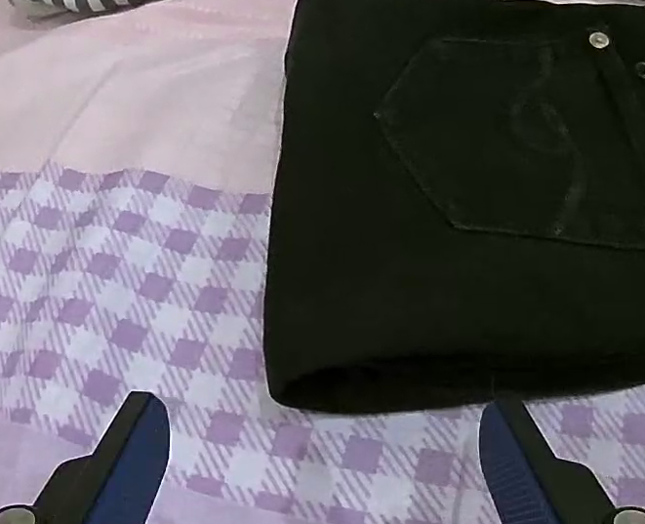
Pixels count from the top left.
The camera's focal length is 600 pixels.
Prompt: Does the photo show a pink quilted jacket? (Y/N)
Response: N

Prompt: For this image, determine the depth of the pink-and-lilac bedsheet at pixel (6,268). Answer "not visible" if you can't see it.
Response: 10.1in

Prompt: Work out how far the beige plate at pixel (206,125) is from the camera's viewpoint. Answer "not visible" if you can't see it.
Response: not visible

Prompt: What is the depth value of the surface at (619,163)?
Response: 9.2in

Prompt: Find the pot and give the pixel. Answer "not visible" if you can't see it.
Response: not visible

Prompt: How far does the camera sit from the surface at (123,145)?
Response: 11.8in

